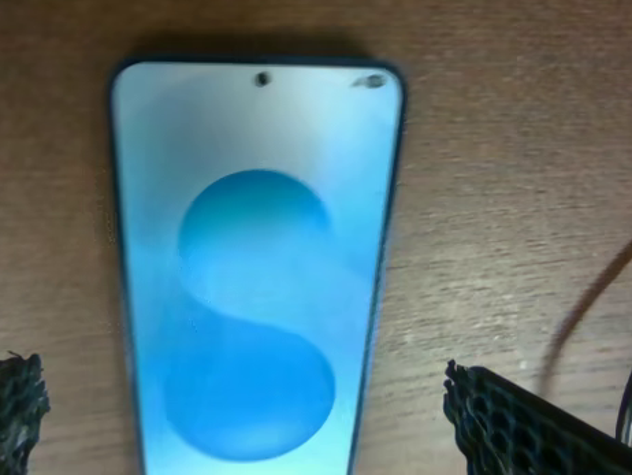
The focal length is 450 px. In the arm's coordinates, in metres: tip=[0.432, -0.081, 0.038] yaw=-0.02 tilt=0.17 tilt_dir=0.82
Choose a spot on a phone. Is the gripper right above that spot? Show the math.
Phone: at (256, 141)
Going straight down, the gripper lands at: (236, 299)
Error right in the picture ≈ 0.005 m
Error up in the picture ≈ 0.047 m
Picture right, in the arm's axes = (cos(yaw), sin(yaw)) = (cos(-0.02), sin(-0.02)) = (1.000, -0.020)
Picture up, in the arm's axes = (-sin(yaw), cos(yaw)) = (0.020, 1.000)
Move = error right · picture right + error up · picture up = 0.005 · (1.000, -0.020) + 0.047 · (0.020, 1.000) = (0.006, 0.047) m
Goal = tip + move = (0.432, -0.081) + (0.006, 0.047) = (0.438, -0.034) m
Distance to move = √(0.006² + 0.047²) = 0.047 m
Lined up (within 0.02 m)? 0.047 ≥ 0.02, so no
